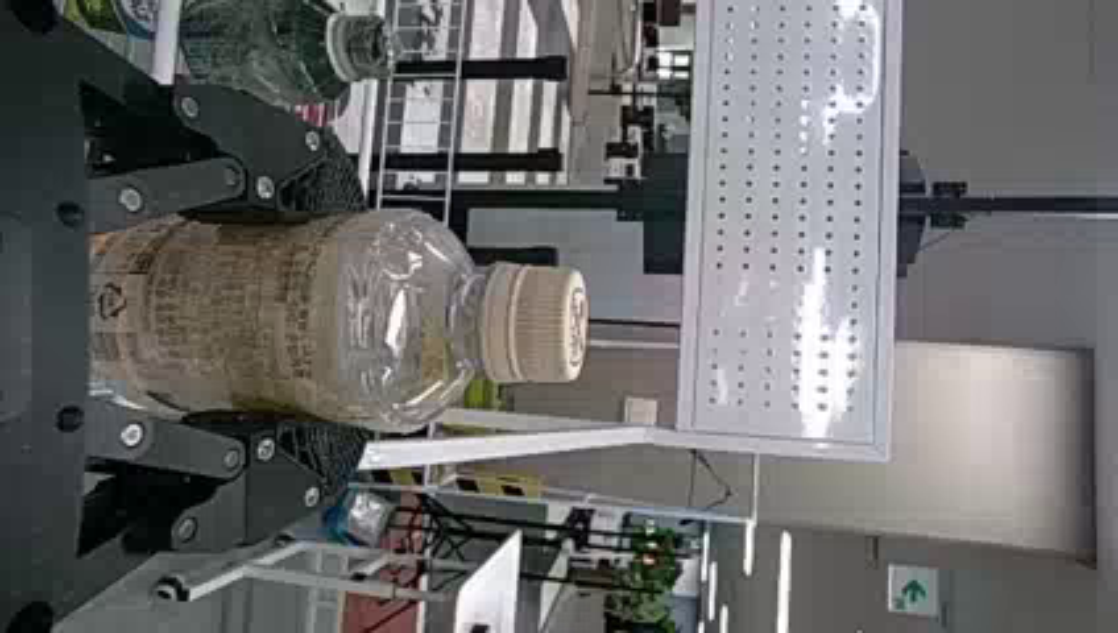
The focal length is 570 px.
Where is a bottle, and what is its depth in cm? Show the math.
Pixel: (286, 48)
Endpoints: (185, 52), (396, 52)
Span in the image = 396 − 185 = 211 px
True span ≈ 13.5 cm
Depth = focal length × true span ÷ span in the image = 570 × 13.5 ÷ 211 = 36.5 cm
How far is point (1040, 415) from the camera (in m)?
1.943
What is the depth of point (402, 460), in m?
0.349
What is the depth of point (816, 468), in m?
2.056
